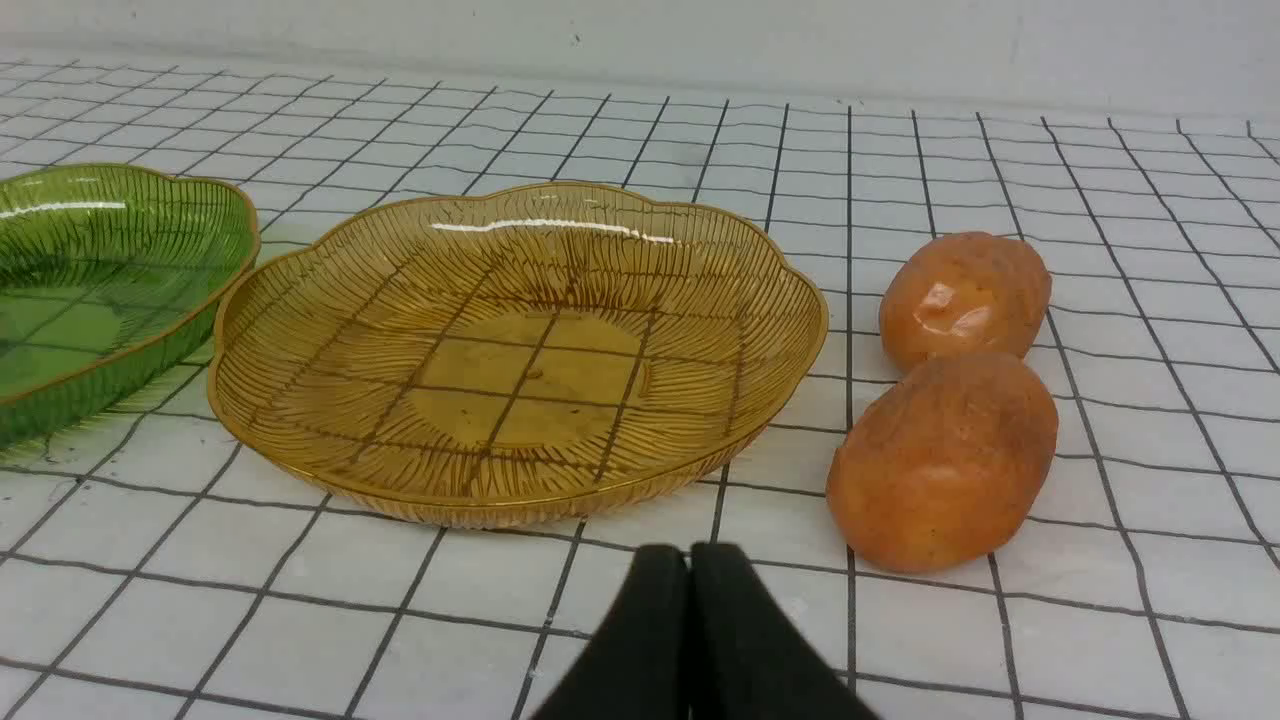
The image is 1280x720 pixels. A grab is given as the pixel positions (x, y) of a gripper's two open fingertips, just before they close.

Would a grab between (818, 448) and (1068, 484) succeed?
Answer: Yes

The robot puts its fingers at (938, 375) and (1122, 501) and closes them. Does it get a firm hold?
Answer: No

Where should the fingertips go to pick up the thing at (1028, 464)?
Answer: [[869, 398], [1048, 546]]

